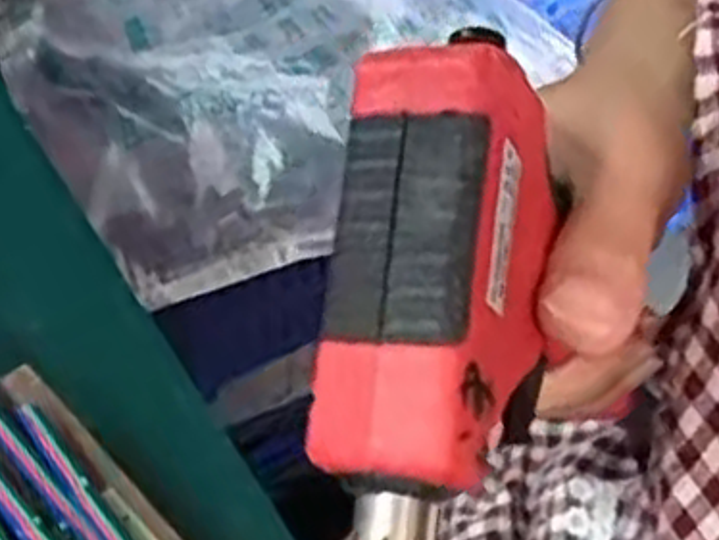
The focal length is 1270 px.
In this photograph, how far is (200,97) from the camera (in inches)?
34.54

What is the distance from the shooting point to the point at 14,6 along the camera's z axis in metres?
0.974

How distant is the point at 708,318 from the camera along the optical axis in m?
0.300

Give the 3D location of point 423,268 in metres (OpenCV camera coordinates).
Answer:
(0.011, -0.001, 0.224)

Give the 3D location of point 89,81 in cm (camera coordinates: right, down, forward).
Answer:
(-19.6, -13.7, 90.1)

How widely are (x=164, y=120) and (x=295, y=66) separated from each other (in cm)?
13.7

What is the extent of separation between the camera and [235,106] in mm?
875

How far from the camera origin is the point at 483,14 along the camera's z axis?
0.992m

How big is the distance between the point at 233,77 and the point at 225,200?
0.344 feet

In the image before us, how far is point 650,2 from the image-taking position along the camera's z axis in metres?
0.371

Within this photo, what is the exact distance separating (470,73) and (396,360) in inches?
2.13

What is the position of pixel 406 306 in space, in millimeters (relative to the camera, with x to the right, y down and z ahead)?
(8, 6, 223)

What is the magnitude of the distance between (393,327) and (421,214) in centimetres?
2.1

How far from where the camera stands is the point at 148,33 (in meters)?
0.955

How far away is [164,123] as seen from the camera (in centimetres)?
85.9

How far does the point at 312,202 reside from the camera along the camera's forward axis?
2.888ft
